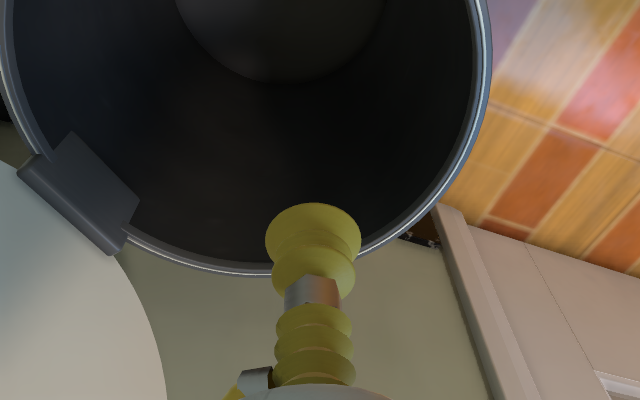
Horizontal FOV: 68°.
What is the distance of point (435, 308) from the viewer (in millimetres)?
539

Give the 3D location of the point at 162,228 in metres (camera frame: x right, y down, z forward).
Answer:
(-0.104, 0.019, 0.316)

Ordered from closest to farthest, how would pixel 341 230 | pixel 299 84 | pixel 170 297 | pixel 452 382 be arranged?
pixel 341 230 < pixel 170 297 < pixel 452 382 < pixel 299 84

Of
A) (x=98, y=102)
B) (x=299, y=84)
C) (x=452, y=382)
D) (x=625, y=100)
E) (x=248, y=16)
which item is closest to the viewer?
(x=98, y=102)

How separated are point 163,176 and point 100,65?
88 millimetres

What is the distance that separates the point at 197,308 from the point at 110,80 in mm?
201

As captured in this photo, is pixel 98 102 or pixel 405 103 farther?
pixel 405 103

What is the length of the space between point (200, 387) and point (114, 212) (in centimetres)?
15.6

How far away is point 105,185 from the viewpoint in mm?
295

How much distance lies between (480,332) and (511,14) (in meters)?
0.36

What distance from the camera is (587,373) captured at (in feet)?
1.81

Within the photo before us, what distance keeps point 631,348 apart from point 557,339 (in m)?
0.13

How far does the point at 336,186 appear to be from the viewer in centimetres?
37.4

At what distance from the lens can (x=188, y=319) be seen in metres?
0.41

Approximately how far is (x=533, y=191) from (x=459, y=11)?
52.0cm

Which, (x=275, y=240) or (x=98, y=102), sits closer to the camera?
(x=275, y=240)

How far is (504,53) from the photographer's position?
0.58 metres

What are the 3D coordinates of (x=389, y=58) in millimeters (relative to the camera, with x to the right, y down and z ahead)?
(66, -133, 451)

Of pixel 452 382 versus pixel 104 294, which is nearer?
pixel 104 294

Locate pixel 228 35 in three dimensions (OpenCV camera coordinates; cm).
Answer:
(-10.3, -18.5, 53.9)

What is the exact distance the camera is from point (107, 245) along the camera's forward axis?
281 millimetres

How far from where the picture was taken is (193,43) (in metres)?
0.53

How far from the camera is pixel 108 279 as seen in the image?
0.28m
